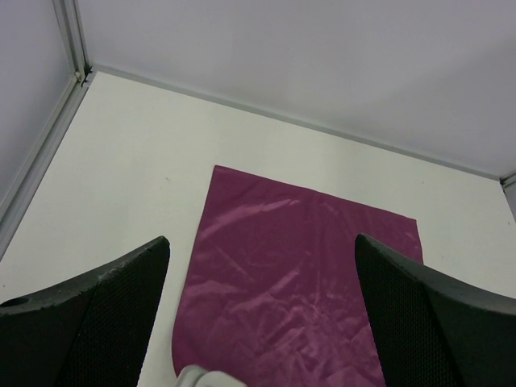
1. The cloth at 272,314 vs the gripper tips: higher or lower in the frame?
lower
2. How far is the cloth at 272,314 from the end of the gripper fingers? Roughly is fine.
0.43 m
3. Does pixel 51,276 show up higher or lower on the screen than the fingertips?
lower
